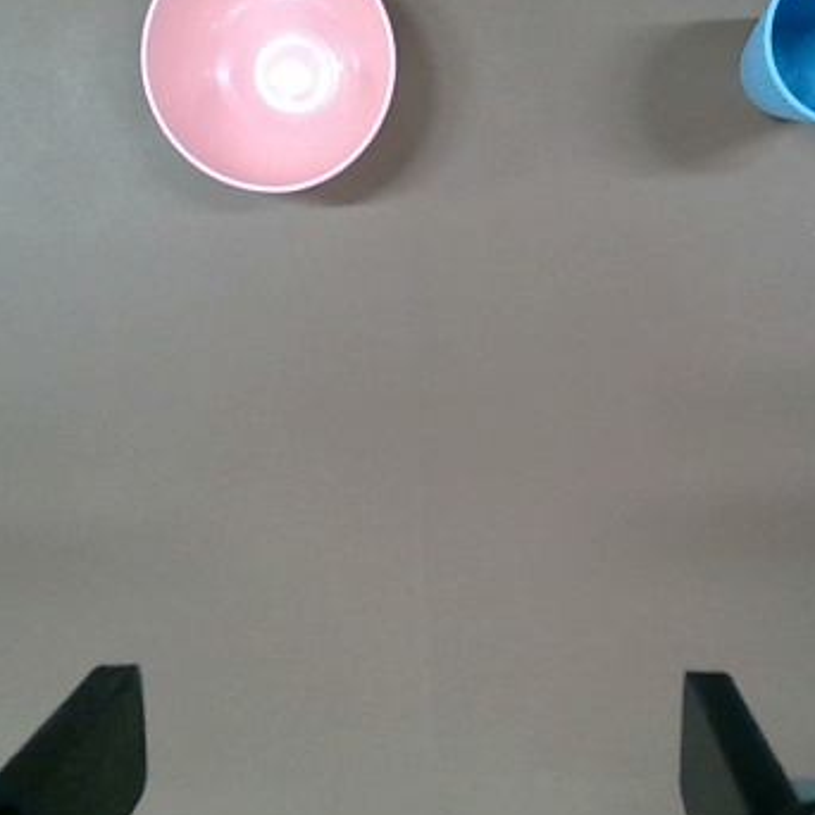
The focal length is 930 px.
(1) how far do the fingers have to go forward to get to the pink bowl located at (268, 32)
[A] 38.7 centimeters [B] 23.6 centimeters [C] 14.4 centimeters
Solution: A
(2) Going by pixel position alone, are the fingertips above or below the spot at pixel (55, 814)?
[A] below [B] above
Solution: B
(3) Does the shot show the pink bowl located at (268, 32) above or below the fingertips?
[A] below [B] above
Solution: B
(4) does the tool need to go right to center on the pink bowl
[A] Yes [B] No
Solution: B
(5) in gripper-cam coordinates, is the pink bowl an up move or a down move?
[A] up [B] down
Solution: A
